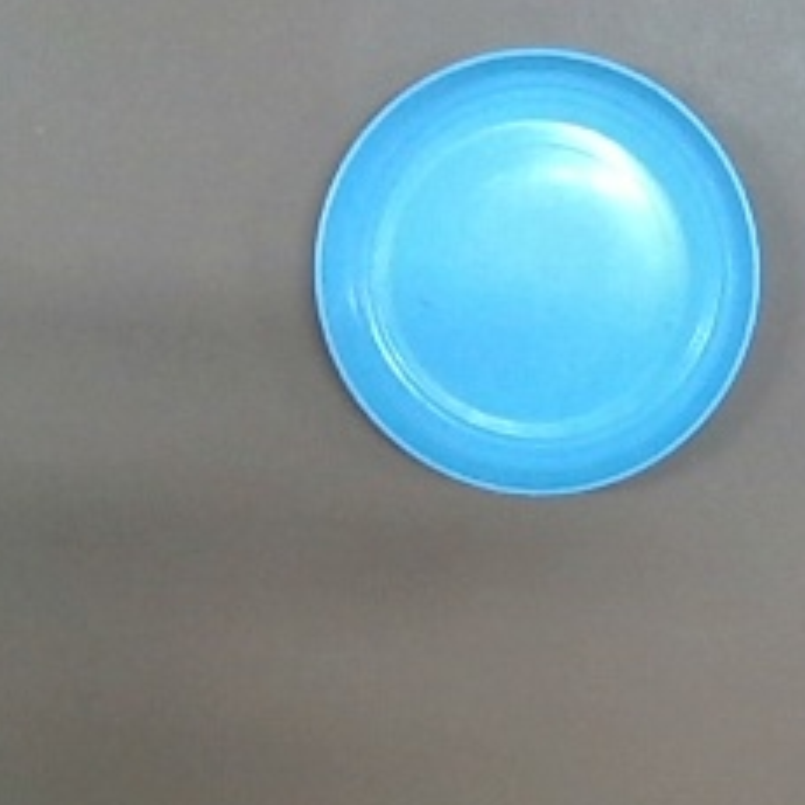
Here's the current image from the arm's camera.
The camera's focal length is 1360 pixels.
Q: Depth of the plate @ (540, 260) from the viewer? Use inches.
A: That's 24.0 inches.
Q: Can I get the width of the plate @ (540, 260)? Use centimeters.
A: My estimate is 19.5 centimeters.
